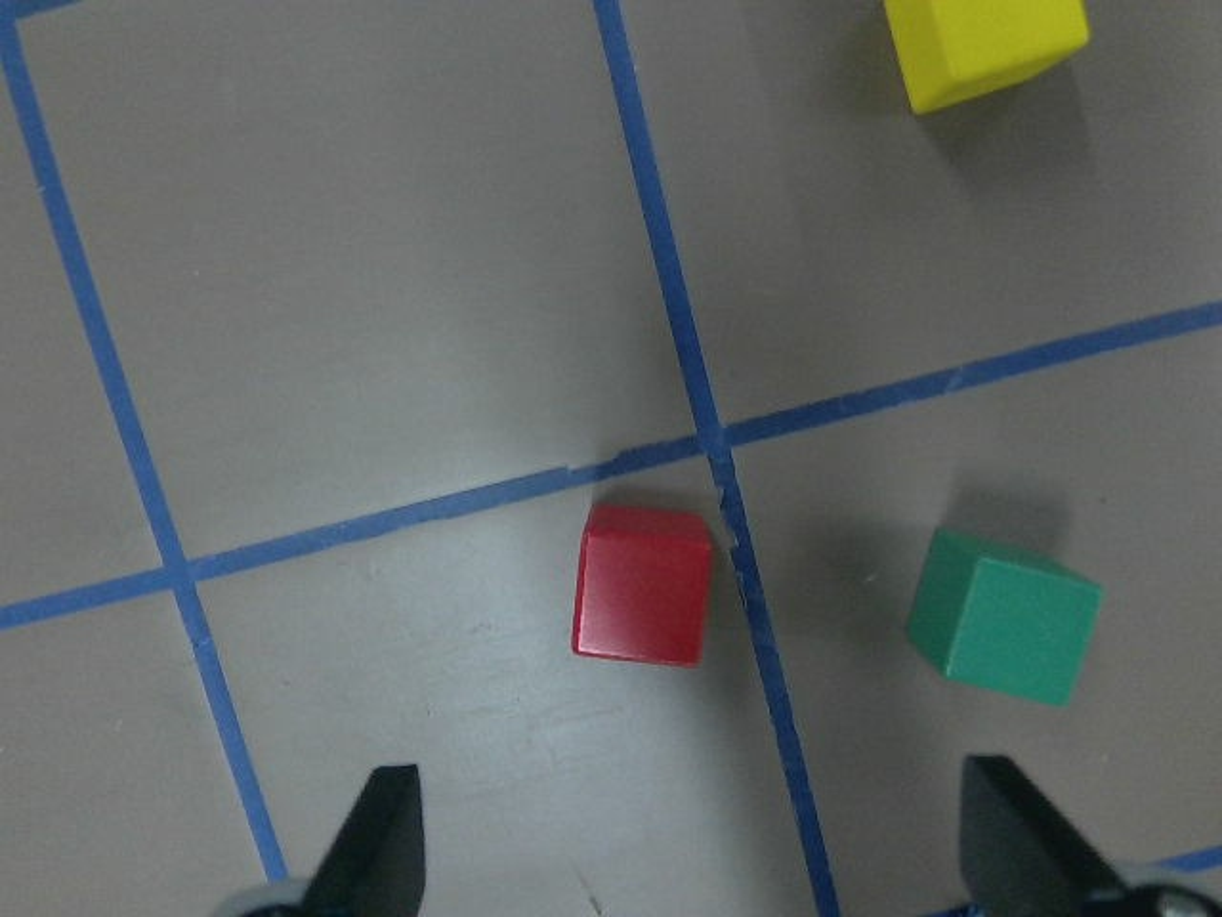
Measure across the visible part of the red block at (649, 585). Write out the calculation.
Physical size ≈ 4.7 cm
Edge pixels: (579, 578), (707, 591)
Size in pixels = √((707 - 579)² + (591 - 578)²) = 129 px
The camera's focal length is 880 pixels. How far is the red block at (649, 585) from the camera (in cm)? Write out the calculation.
Distance from the camera = focal length · physical size / size in pixels = 880 · 4.7 / 129 = 32.1 cm
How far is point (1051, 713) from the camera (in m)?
0.388
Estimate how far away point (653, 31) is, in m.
0.349
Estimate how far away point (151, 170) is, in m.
0.360
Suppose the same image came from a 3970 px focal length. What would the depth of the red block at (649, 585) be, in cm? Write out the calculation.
Distance from the camera = focal length · physical size / size in pixels = 3970 · 4.7 / 129 = 144.6 cm
